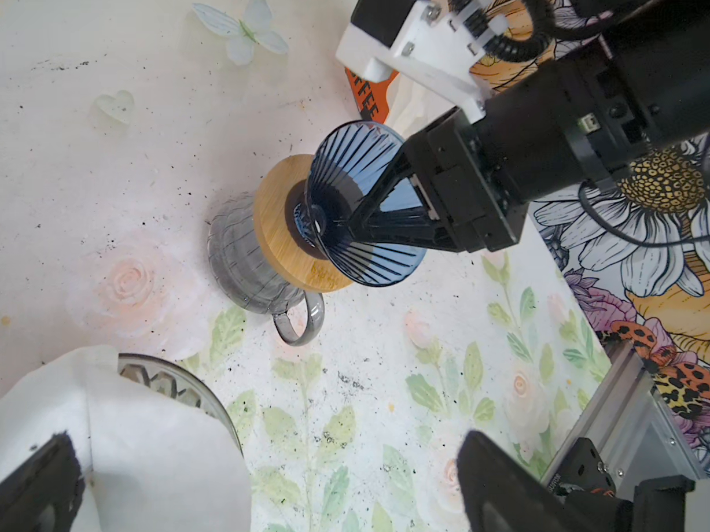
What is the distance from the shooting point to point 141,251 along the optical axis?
11.94 inches

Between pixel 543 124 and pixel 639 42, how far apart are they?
4.1 cm

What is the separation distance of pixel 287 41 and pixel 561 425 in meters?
0.569

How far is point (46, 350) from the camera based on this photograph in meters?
0.248

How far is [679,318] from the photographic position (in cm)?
67.8

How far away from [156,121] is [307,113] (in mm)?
180

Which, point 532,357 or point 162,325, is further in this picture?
point 532,357

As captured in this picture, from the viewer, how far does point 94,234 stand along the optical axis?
0.929 ft

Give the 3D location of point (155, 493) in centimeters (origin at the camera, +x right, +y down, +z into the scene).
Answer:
(-9.4, 10.0, 17.5)

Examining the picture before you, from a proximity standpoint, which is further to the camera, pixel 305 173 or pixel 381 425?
pixel 381 425

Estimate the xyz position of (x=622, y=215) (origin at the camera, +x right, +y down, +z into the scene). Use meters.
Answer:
(0.377, -0.073, 0.665)

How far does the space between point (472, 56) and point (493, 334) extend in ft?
1.268

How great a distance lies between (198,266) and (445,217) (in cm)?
21.5

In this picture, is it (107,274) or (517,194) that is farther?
(107,274)

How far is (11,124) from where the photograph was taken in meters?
0.261

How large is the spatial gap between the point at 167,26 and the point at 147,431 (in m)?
0.386

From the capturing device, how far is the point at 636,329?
721mm

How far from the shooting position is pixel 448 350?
0.490 meters

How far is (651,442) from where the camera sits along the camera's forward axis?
0.683 m

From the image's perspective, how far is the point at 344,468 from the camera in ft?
1.227

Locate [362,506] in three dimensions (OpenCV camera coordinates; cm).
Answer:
(0.2, 20.1, 37.7)

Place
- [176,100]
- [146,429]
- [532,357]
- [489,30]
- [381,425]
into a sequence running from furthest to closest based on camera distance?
[532,357] > [381,425] > [176,100] > [489,30] > [146,429]

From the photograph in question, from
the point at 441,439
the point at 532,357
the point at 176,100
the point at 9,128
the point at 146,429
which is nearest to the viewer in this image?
the point at 146,429
